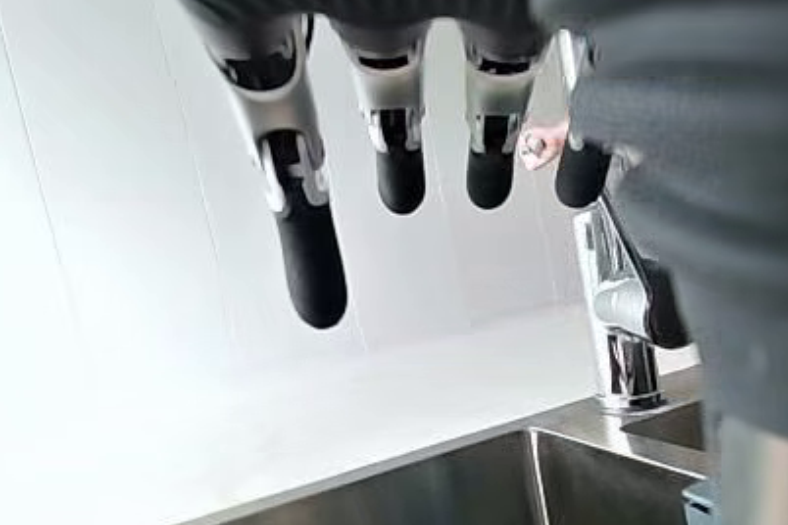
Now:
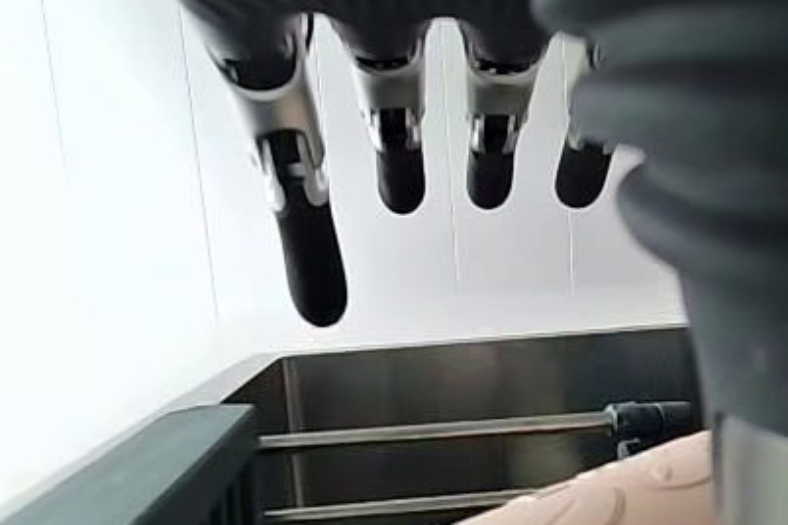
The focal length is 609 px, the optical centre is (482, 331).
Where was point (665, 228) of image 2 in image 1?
on the gripper
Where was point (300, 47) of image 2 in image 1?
on the gripper
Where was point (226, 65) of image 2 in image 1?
on the gripper
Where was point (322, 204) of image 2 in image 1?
on the gripper
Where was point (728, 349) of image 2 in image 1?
on the gripper
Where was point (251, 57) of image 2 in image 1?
on the gripper
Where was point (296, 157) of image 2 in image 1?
on the gripper
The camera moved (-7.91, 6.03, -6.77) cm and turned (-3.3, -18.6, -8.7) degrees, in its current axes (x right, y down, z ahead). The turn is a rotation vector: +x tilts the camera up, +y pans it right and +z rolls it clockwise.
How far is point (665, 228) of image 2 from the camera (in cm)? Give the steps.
Match in image 1: it moves with the camera, so can't triangulate
Estimated depth ≈ 6.0 cm
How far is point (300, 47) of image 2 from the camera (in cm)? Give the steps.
Match in image 1: it moves with the camera, so can't triangulate
Estimated depth ≈ 11.1 cm
